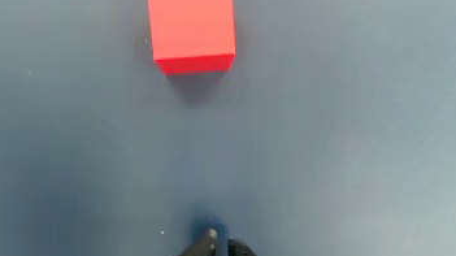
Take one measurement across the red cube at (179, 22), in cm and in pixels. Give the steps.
True size ≈ 3.0 cm
Edges: (150, 25), (234, 18)
Size in pixels = √((234 − 150)² + (25 − 18)²) = 84 px
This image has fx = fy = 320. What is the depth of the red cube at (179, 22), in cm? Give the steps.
Distance = focal length × true size / size in pixels = 320 × 3.0 / 84 = 11.4 cm
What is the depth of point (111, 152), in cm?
15.5
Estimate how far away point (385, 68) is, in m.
0.155
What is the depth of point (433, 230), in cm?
15.7
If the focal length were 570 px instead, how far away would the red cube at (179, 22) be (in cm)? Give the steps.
Distance = focal length × true size / size in pixels = 570 × 3.0 / 84 = 20.4 cm
